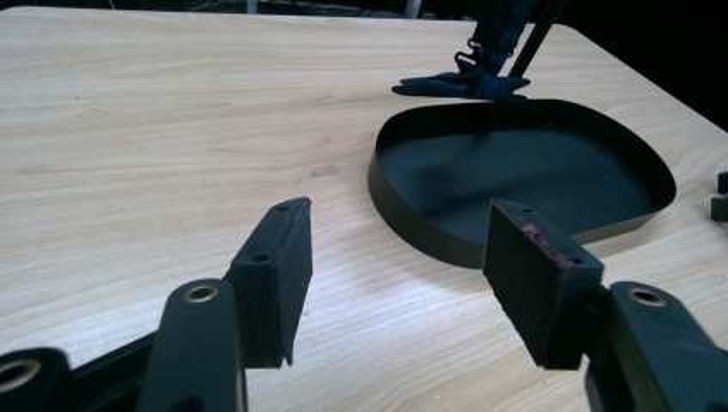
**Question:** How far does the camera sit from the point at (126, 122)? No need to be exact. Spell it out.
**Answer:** Twenty-nine centimetres.

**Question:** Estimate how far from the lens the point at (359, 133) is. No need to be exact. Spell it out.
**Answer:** Thirty-four centimetres.

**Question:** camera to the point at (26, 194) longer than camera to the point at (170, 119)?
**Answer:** No.

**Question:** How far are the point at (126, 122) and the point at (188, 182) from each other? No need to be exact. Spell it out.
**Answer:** Eight centimetres.

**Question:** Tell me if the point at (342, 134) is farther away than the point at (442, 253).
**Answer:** Yes.

